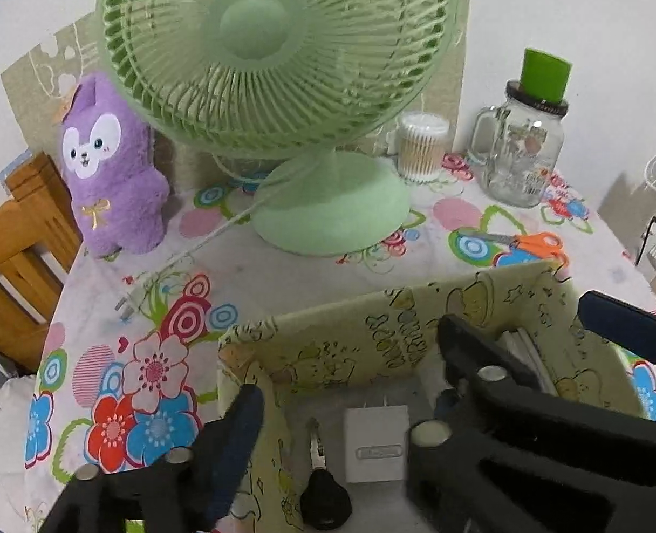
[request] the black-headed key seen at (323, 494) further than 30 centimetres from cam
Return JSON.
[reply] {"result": false}
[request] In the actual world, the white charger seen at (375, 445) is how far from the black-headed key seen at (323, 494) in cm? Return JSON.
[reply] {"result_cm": 4.6}
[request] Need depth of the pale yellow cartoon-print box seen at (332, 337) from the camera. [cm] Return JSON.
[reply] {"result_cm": 15.9}
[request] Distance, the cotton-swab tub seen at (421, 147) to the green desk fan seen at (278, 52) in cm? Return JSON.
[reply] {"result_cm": 25.0}
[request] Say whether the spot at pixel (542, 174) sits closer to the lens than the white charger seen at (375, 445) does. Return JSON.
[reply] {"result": false}
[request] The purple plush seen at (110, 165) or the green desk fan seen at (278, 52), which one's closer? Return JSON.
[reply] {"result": "green desk fan"}
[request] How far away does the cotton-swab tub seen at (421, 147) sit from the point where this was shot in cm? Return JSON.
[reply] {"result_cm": 35.2}
